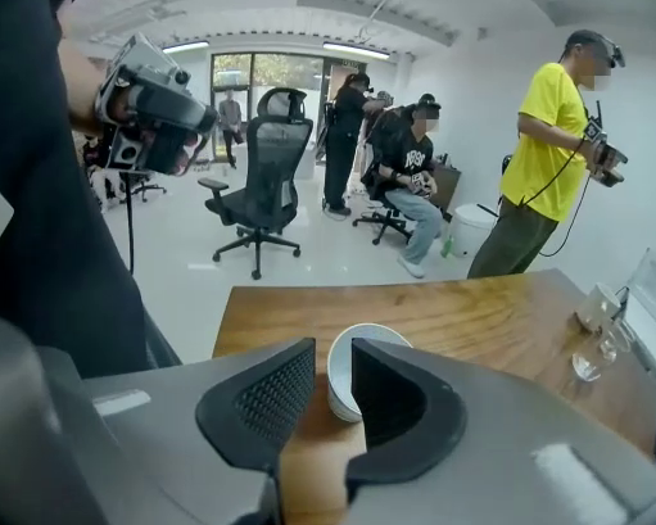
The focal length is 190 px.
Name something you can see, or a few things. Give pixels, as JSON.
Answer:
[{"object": "yellow shirt", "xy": [546, 164]}]

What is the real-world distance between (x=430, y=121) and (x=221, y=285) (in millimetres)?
1894

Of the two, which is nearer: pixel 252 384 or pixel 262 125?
pixel 252 384

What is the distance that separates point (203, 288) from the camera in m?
1.20

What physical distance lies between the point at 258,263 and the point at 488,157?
106.91 inches

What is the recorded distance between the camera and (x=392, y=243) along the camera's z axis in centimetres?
190.5

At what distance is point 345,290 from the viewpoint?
31.4 centimetres

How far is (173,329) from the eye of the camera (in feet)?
3.11

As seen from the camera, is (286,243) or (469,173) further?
(469,173)

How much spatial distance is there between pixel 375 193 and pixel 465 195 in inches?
58.21

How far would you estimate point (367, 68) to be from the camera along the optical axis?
9.411ft

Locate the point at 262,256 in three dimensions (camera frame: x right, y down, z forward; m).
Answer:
(-0.524, -0.047, 1.513)

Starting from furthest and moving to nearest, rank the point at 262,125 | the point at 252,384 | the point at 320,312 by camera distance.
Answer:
the point at 262,125
the point at 320,312
the point at 252,384

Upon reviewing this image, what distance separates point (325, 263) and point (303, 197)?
140.0 cm

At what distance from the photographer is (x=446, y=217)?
98.23 inches

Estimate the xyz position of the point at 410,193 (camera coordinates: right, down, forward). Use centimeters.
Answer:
(66.8, -55.4, 143.4)

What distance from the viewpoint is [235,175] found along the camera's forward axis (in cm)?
295.3

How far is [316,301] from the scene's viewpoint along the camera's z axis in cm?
29.2
